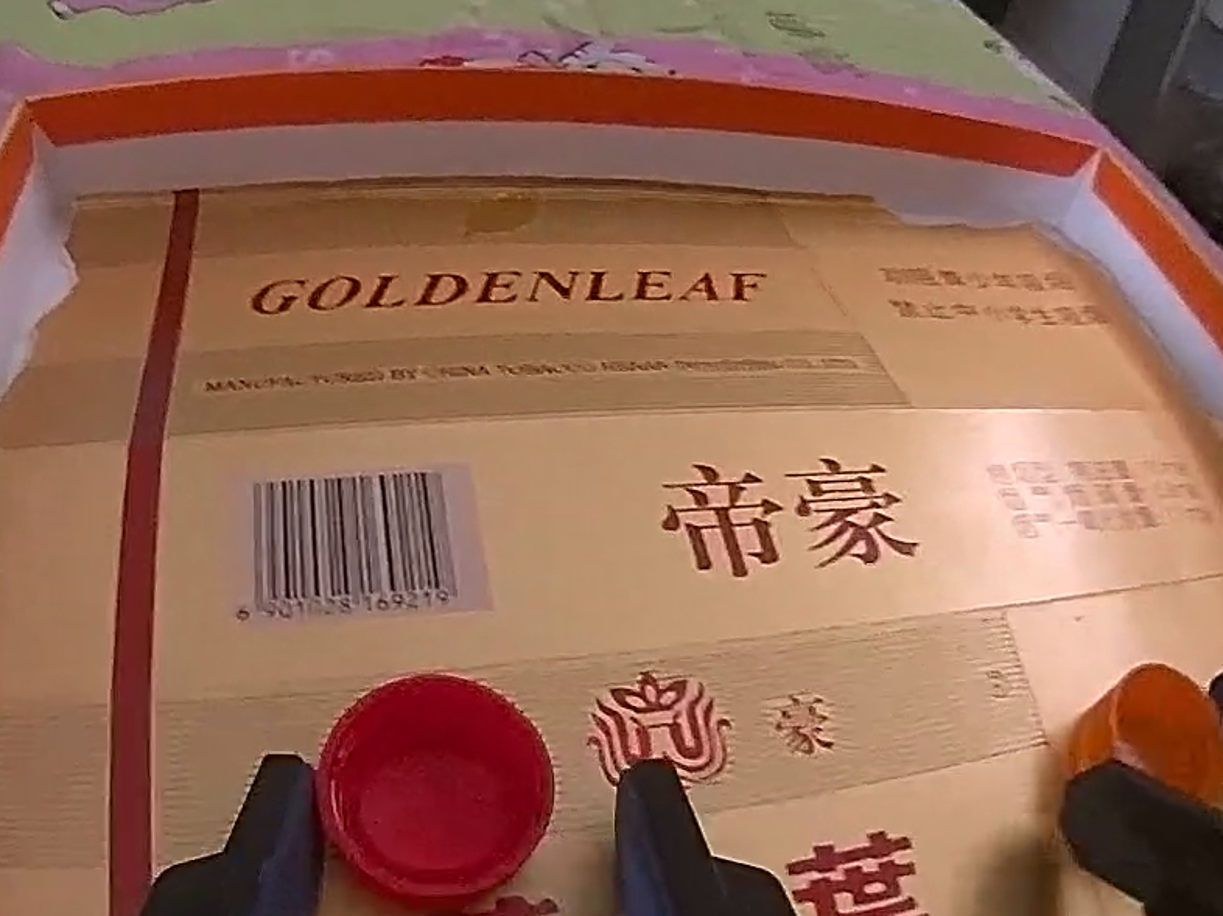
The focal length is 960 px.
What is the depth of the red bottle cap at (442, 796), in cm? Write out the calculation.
True size ≈ 3.1 cm
Edge pixels: (350, 704), (517, 871)
Apparent size = √((517 - 350)² + (871 - 704)²) = 236 px
Depth = focal length · true size / apparent size = 960 · 3.1 / 236 = 12.6 cm
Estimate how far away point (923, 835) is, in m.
0.134
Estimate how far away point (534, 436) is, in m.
0.172
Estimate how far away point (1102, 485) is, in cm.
18.2
